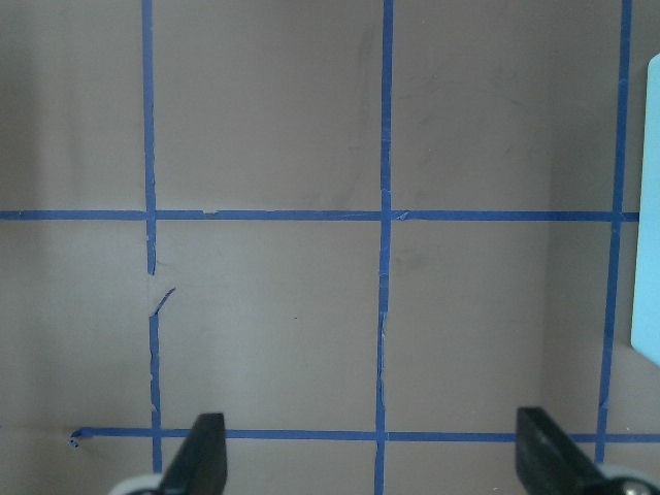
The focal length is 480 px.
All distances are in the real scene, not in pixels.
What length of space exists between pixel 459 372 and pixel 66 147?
47.9 centimetres

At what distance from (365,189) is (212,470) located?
0.39 metres

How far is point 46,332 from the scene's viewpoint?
1.716 feet

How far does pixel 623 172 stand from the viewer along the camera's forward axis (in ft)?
1.61

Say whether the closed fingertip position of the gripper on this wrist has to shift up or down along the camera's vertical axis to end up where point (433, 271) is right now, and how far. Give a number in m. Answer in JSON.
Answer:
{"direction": "up", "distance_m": 0.032}

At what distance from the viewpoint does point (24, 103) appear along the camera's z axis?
498 millimetres

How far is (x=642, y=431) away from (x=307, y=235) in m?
0.42

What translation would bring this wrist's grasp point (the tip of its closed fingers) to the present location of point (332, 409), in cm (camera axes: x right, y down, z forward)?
(-1.1, 12.0, 36.3)

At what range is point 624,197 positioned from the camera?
49.3cm

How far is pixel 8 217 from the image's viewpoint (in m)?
0.51

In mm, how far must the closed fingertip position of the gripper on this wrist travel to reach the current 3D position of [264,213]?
366

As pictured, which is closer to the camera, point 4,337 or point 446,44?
point 446,44

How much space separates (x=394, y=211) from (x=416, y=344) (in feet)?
0.47

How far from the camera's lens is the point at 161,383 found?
52.6cm

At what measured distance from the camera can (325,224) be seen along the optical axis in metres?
0.50

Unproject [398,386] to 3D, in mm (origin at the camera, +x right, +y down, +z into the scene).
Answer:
(72, 150, 519)

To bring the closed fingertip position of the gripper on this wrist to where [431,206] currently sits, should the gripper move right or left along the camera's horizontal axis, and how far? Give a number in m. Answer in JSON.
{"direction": "right", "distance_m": 0.092}

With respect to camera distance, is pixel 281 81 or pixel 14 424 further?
pixel 14 424

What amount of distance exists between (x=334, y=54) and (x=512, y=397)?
0.41 meters

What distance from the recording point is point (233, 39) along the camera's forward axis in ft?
1.60

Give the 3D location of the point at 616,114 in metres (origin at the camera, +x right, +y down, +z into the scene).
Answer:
(0.288, -0.134, 0.484)

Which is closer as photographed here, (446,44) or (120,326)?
(446,44)

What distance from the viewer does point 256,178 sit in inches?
19.70

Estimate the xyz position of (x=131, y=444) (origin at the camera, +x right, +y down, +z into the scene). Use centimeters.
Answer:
(-22.4, 22.0, 53.4)

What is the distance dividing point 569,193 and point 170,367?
1.514 feet
